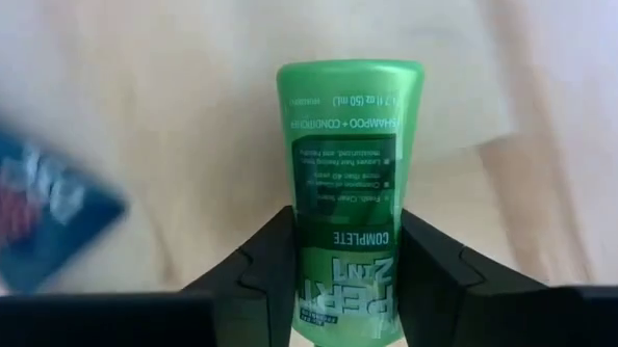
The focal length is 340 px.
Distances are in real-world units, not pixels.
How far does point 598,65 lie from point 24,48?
0.634 feet

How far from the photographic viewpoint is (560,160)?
0.373 ft

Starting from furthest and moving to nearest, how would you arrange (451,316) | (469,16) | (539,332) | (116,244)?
(116,244), (469,16), (451,316), (539,332)

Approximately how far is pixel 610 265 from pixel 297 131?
0.410 feet

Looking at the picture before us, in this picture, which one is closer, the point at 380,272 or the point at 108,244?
the point at 380,272

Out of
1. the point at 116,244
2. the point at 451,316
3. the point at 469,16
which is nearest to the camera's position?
the point at 451,316

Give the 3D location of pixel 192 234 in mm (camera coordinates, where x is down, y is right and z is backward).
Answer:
(23, -43, -127)

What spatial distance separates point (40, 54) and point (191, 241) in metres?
0.084

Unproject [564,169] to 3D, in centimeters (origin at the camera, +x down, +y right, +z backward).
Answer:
(-0.1, 8.8, -11.4)

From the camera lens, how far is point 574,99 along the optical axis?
0.109 meters

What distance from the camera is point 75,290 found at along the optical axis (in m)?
0.135

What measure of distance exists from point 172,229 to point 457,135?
0.353 ft

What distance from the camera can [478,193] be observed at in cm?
11.8

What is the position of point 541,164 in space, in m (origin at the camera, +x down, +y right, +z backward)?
(-0.003, 0.080, -0.114)

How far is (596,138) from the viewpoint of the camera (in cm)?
11.1

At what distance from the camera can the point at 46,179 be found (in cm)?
11.4

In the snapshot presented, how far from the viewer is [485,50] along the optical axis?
0.355 feet

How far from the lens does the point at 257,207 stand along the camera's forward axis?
124 millimetres

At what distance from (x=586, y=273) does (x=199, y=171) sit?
145 millimetres

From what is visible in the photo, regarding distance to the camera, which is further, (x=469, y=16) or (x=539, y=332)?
(x=469, y=16)

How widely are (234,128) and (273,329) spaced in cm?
7.2

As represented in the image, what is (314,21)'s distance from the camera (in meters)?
0.110
